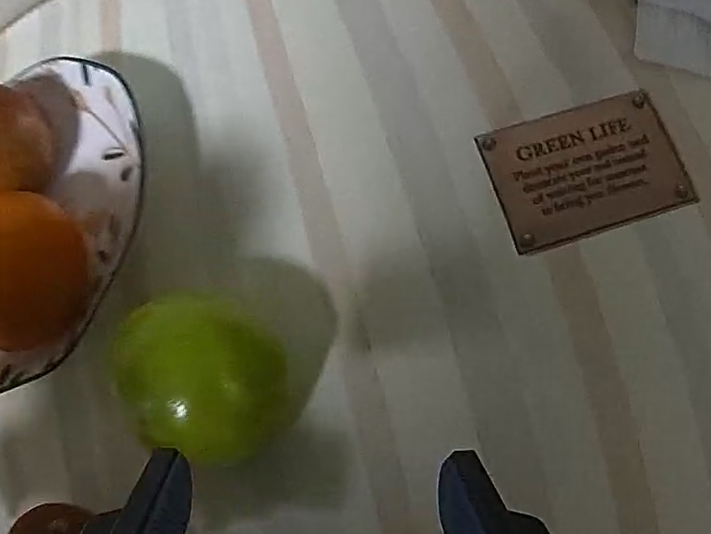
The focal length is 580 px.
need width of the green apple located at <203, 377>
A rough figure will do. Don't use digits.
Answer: five centimetres
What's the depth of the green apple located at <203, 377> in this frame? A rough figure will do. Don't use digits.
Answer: sixteen centimetres
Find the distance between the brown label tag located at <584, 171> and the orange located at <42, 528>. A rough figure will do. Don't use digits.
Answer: twenty-three centimetres
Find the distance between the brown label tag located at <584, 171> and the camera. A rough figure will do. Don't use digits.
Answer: eighteen centimetres
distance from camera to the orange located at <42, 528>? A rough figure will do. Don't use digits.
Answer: eighteen centimetres
